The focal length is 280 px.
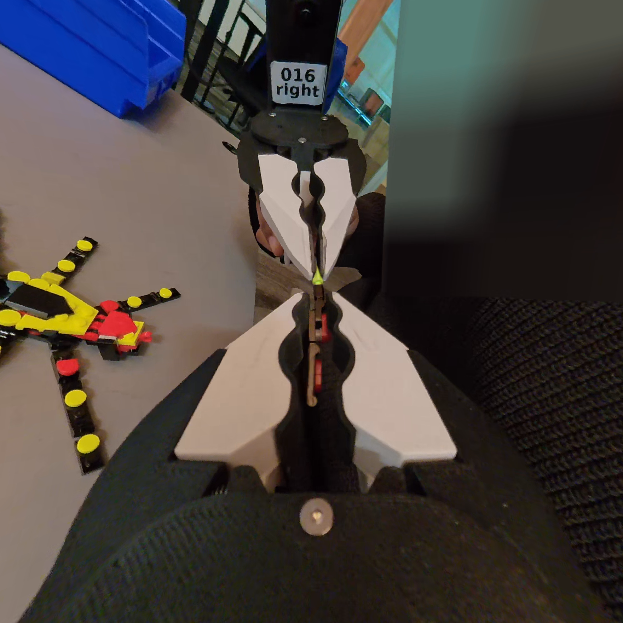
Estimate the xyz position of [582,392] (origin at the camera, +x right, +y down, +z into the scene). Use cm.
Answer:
(12.9, 3.9, 12.9)

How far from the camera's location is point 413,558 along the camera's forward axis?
0.043 m

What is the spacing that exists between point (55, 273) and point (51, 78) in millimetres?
282

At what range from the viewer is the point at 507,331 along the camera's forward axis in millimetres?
164

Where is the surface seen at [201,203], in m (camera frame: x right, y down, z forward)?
(-0.126, -0.123, 0.341)

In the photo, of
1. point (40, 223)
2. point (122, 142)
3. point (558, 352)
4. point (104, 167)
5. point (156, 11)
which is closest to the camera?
point (558, 352)

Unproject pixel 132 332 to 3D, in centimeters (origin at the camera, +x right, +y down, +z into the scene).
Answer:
(-10.0, 1.2, 16.5)

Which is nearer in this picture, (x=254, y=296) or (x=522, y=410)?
(x=522, y=410)

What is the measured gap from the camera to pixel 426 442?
64mm

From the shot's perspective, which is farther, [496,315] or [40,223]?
[40,223]

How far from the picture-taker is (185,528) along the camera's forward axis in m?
0.048

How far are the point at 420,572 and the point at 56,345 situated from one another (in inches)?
7.35

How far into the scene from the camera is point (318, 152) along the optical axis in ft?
0.688

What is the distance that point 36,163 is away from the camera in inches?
9.14

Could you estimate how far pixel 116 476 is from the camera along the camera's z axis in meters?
0.060

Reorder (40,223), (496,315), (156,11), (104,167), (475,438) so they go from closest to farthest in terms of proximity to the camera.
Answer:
1. (475,438)
2. (496,315)
3. (40,223)
4. (104,167)
5. (156,11)

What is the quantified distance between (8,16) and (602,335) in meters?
0.524

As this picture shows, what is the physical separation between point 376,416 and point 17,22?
0.466 m

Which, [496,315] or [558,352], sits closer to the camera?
[558,352]

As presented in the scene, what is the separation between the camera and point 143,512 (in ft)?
0.177

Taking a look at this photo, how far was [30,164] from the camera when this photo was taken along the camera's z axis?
0.750 feet

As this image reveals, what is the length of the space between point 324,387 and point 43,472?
158 mm

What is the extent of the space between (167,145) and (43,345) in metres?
0.320
